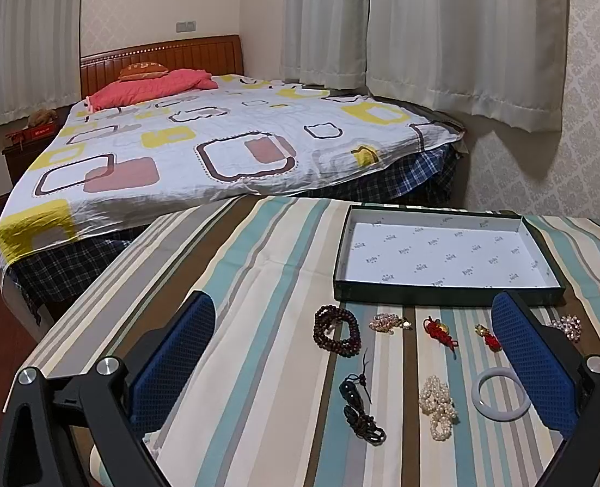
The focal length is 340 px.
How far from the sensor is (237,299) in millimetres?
448

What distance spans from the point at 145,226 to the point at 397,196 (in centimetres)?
75.5

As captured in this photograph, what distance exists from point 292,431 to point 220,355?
0.125 meters

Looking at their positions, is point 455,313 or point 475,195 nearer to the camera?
point 455,313

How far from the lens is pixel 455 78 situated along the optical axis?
947 millimetres

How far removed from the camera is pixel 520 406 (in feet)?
0.860

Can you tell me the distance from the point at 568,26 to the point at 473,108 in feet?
1.500

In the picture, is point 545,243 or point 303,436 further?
point 545,243

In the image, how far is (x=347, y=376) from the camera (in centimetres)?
33.6

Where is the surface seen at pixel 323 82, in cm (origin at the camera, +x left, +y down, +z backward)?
(-10.1, -79.8, -154.1)

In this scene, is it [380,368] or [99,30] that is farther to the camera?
[99,30]

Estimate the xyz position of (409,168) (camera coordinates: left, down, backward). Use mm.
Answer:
(-354, -242, -1029)

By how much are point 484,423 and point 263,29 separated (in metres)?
2.671

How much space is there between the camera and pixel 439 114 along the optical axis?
1.138 m

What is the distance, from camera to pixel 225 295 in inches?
17.98

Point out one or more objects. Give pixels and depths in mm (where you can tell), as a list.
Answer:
- striped table (267, 448): 270 mm
- pearl string (439, 399)
- dark cord necklace (357, 412)
- brown bead bracelet (336, 331)
- white bangle (499, 392)
- shallow dark green box (450, 294): 395 mm

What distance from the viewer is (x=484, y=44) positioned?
0.834 m

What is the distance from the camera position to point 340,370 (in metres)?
0.346
